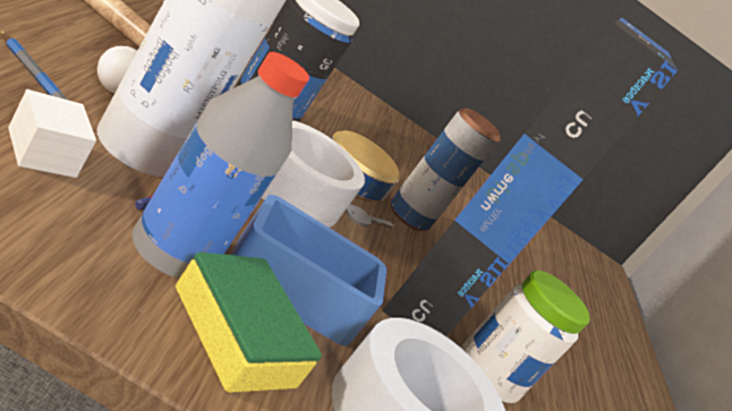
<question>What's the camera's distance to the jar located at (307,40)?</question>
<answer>79.2 centimeters</answer>
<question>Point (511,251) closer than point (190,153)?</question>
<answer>no</answer>
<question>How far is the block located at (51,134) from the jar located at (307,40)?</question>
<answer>32.9 centimeters</answer>
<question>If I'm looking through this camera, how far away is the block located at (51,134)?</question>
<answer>52.7 centimeters</answer>
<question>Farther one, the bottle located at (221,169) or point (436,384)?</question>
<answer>point (436,384)</answer>
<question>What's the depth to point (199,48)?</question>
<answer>56.7 centimeters</answer>
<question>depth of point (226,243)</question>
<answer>53.9 centimeters</answer>
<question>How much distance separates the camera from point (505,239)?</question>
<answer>61.0 centimeters</answer>
